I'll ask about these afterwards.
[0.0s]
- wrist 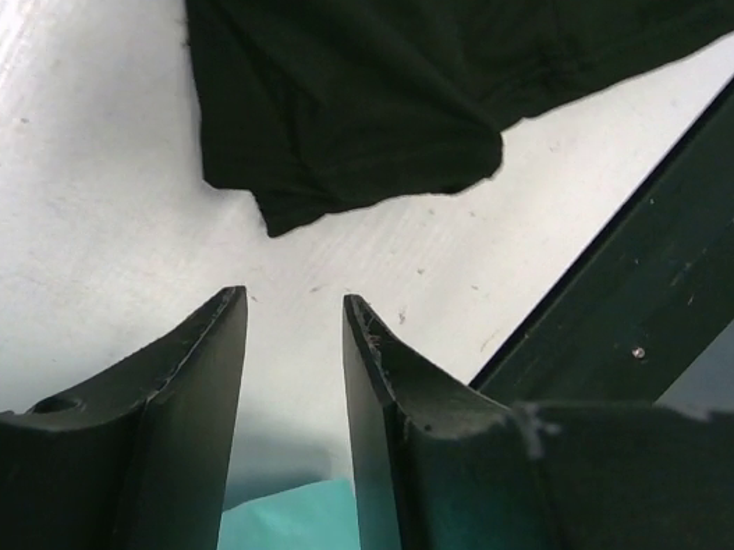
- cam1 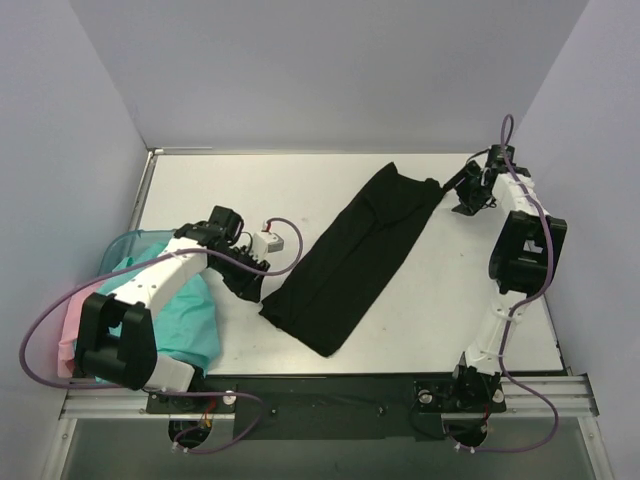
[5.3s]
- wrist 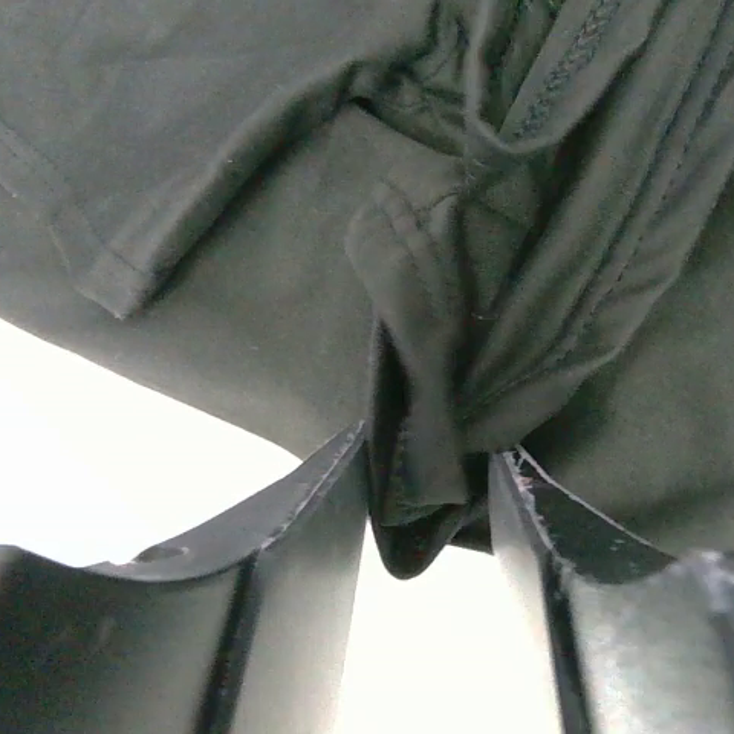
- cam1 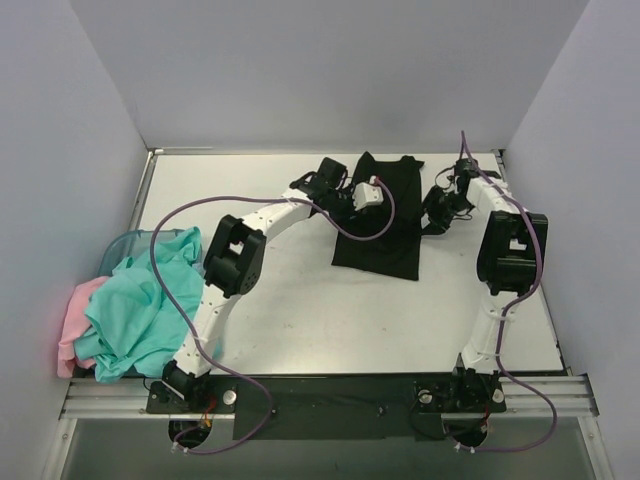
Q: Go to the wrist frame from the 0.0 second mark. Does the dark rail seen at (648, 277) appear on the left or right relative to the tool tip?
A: right
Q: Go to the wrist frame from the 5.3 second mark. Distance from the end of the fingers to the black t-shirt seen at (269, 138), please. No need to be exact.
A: 0.09 m
